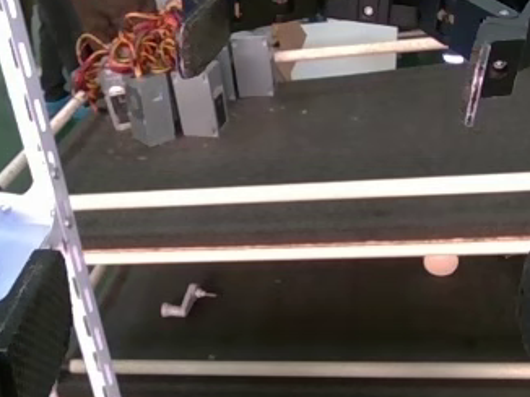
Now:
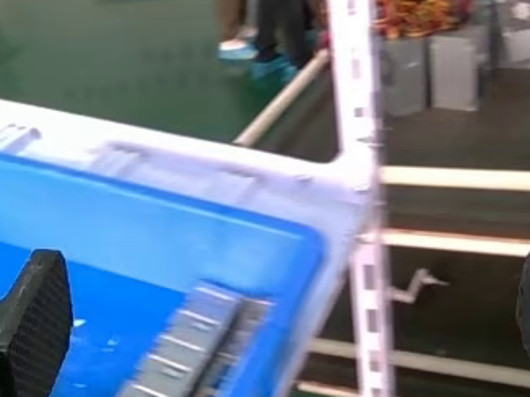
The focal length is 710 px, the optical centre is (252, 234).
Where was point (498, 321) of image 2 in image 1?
[263, 325]
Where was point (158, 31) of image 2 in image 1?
out of view
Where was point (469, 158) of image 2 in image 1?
[209, 179]
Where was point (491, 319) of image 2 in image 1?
[256, 321]
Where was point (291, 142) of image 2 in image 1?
hidden
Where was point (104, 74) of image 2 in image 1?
out of view
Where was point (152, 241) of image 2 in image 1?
out of view
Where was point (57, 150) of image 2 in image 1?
out of view
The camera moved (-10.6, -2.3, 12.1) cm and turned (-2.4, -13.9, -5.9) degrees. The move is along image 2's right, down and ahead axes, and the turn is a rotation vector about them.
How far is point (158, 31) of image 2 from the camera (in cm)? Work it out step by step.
In image 1: out of view, so can't triangulate
Depth ≈ 462.6 cm
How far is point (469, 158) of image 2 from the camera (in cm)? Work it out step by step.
In image 1: (209, 179)
Lens distortion: small
With the camera's turn undone = (209, 179) rotated by (2.4, 13.9, 5.9) degrees = (390, 153)
Disparity in x = 390 - 469 = -79 px
Pixels from centre = 390 - 252 = 138 px
Depth = (focal length * move right - pixels from centre * move ahead) / disparity = (710 * (-10.6) - 138 * 12.1) / (-79) = (-7526 - 1669.8) / (-79) = -9195.8 / (-79) = 116.4 cm
